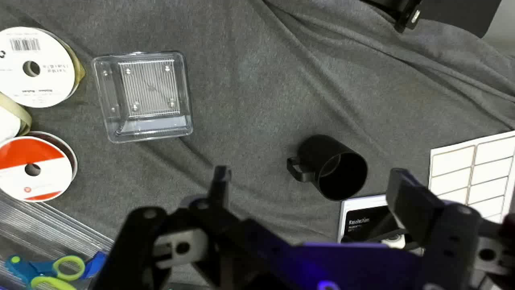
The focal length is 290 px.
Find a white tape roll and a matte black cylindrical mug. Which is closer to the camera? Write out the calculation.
White tape roll: at (38, 73), depth ≈ 38.8 cm
Matte black cylindrical mug: at (333, 176), depth ≈ 51.9 cm
Compare the depths: 38.8 < 51.9
Closer: white tape roll
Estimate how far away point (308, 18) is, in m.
0.45
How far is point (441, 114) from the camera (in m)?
0.58
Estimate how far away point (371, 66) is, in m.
0.51
